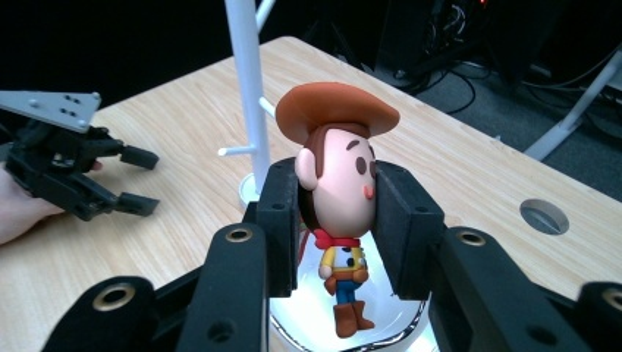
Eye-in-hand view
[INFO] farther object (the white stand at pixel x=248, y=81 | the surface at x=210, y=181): surface at x=210, y=181
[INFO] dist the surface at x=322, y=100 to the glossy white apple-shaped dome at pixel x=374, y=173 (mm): glossy white apple-shaped dome not visible
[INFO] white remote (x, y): no white remote visible
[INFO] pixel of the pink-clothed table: no pink-clothed table in view
